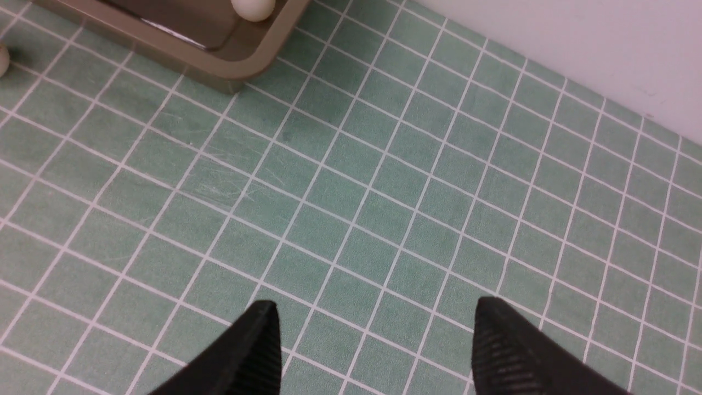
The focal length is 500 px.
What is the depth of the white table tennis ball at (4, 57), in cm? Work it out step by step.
Actual span ≈ 2.2 cm
Opposite edges: (4, 45), (4, 73)
Span in pixels = 73 - 45 = 28 px
Distance from the camera = focal length × actual span / span in pixels = 500 × 2.2 / 28 = 39.3 cm
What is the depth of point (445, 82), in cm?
49.7
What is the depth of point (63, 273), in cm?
37.7
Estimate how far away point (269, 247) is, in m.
0.413
